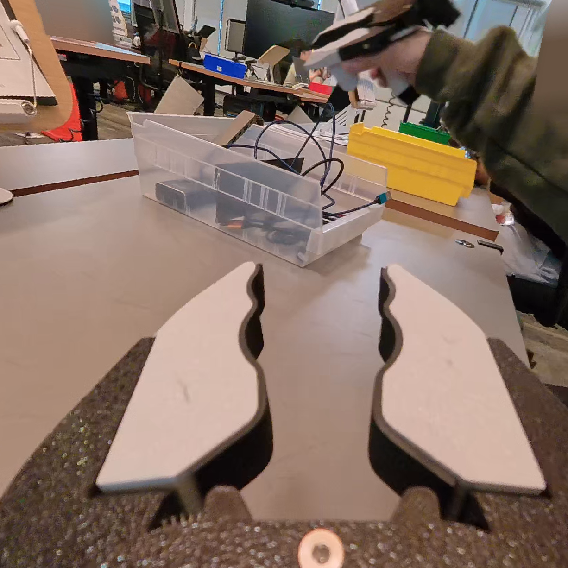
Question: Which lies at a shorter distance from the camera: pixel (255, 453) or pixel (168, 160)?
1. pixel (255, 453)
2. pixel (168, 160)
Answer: 1. pixel (255, 453)

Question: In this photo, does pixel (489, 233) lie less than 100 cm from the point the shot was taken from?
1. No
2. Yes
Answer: 2. Yes

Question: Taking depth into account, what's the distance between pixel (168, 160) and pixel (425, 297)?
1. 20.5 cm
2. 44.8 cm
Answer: 2. 44.8 cm

